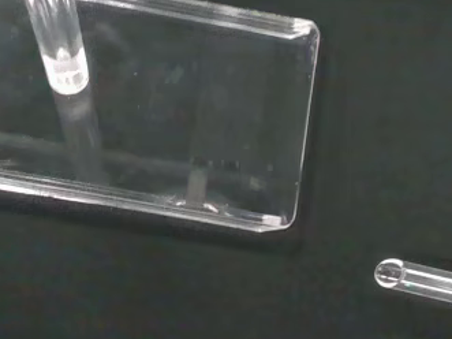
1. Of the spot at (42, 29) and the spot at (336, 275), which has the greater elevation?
the spot at (42, 29)
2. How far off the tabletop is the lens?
approx. 0.318 m
